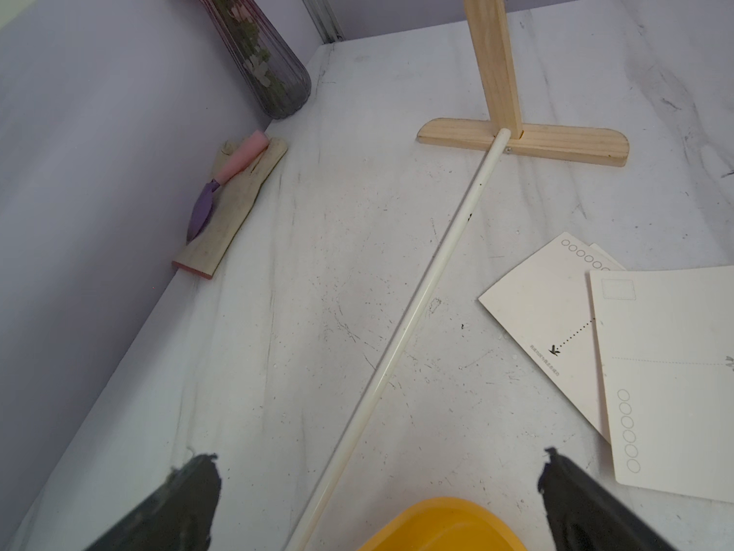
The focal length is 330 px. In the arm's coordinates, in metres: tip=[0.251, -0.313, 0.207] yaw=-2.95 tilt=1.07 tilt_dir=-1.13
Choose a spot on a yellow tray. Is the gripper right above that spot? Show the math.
Yellow tray: pixel (446, 541)
Spot straight below the gripper: (488, 489)
Offset right in the image ~ -0.032 m
Offset up in the image ~ -0.029 m
Image right, in the arm's axes = (cos(yaw), sin(yaw)) = (cos(-2.95), sin(-2.95)) = (-0.982, -0.190)
Image up, in the arm's axes = (-sin(yaw), cos(yaw)) = (0.190, -0.982)
Move = offset right * image right + offset up * image up = -0.032 * (-0.982, -0.190) + (-0.029) * (0.190, -0.982) = (0.026, 0.035) m
New position = tip + move = (0.251, -0.313) + (0.026, 0.035) = (0.277, -0.278) m
Length of the move = sqrt(0.026**2 + 0.035**2) = 0.044 m
Lined up (within 0.02 m)? 0.044 >= 0.02, so no
